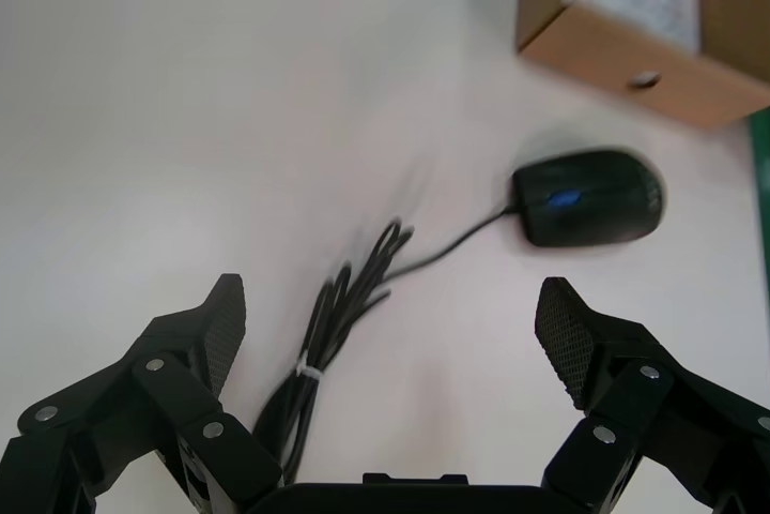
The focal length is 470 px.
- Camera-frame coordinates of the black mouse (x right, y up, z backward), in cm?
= (12.6, 3.8, -26.3)
